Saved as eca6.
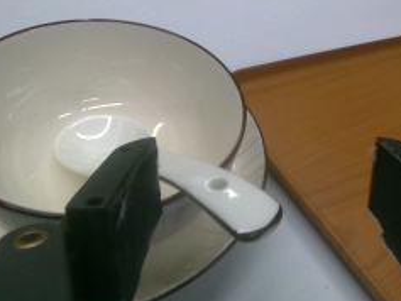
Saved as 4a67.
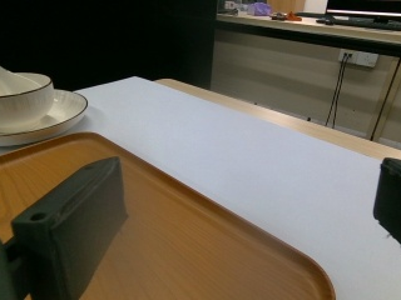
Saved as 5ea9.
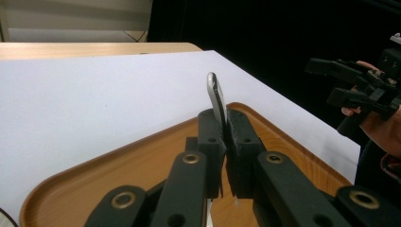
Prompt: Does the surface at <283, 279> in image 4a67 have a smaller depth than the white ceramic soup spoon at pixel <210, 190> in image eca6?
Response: no

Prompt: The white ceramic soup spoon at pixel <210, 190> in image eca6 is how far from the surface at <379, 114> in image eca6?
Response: 22.0 cm

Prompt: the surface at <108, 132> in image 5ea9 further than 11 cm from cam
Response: yes

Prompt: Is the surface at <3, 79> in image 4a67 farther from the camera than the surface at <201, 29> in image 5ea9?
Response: no

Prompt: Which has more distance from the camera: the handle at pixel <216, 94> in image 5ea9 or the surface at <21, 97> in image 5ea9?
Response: the surface at <21, 97> in image 5ea9

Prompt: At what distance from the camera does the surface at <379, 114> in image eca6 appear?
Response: 27.5 cm

